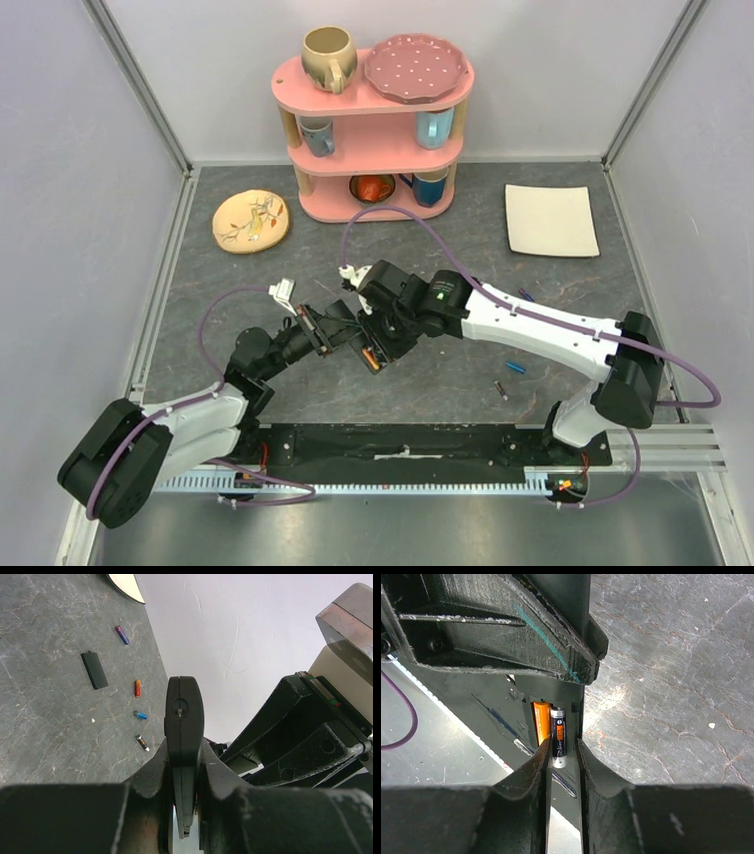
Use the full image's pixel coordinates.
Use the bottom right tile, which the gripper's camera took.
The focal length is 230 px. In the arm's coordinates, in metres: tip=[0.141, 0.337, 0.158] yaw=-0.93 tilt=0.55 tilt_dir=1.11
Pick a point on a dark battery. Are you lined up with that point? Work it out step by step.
Dark battery: pixel (558, 737)
Where the gripper would land: (563, 742)
Offset right in the image ≈ -0.002 m
Offset up in the image ≈ 0.006 m
Image right, in the arm's axes = (cos(yaw), sin(yaw)) = (cos(-0.93), sin(-0.93)) = (0.598, -0.802)
Image up, in the arm's axes = (-sin(yaw), cos(yaw)) = (0.802, 0.598)
Move = offset right × image right + offset up × image up = -0.002 × (0.598, -0.802) + 0.006 × (0.802, 0.598) = (0.004, 0.005) m
New position = tip + move = (0.141, 0.337) + (0.004, 0.005) = (0.145, 0.342) m
Length of the move = √(0.004² + 0.005²) = 0.006 m
Lined up (within 0.02 m)? 0.006 < 0.02, so yes
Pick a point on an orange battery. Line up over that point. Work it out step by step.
Orange battery: pixel (540, 723)
Where the gripper would land: (563, 742)
Offset right in the image ≈ -0.012 m
Offset up in the image ≈ 0.015 m
Image right, in the arm's axes = (cos(yaw), sin(yaw)) = (cos(-0.93), sin(-0.93)) = (0.598, -0.802)
Image up, in the arm's axes = (-sin(yaw), cos(yaw)) = (0.802, 0.598)
Move = offset right × image right + offset up × image up = -0.012 × (0.598, -0.802) + 0.015 × (0.802, 0.598) = (0.005, 0.019) m
New position = tip + move = (0.141, 0.337) + (0.005, 0.019) = (0.146, 0.356) m
Length of the move = √(0.005² + 0.019²) = 0.01965 m
Lined up to begin with (within 0.02 m)? 0.01965 < 0.02, so yes
